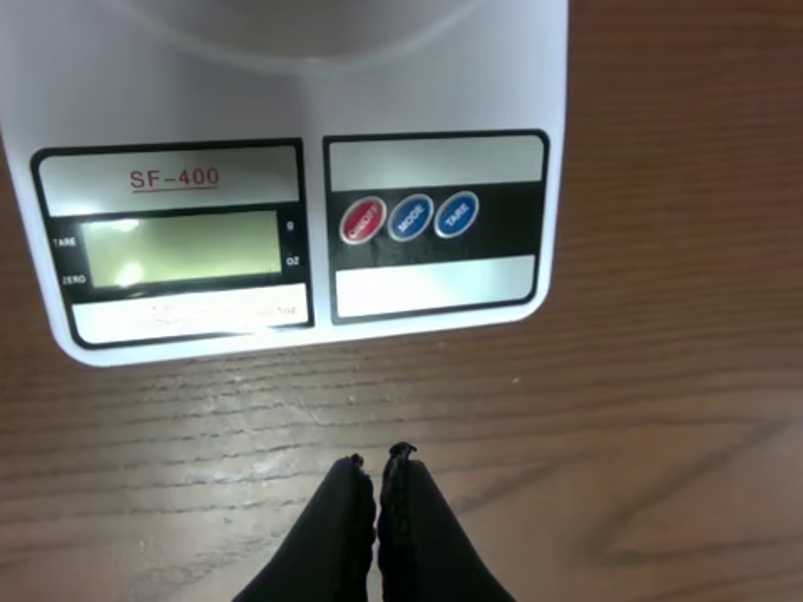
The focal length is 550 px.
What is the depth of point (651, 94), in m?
0.190
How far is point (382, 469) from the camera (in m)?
0.200
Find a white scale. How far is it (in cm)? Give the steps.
Position in the image: (275, 76)
Endpoints: (14, 183), (559, 183)
Size in pixels = 559 - 14 = 545 px
Actual size ~ 15.1 cm
Distance = focal length * actual size / size in pixels = 550 * 15.1 / 545 = 15.2 cm
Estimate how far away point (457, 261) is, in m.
0.170
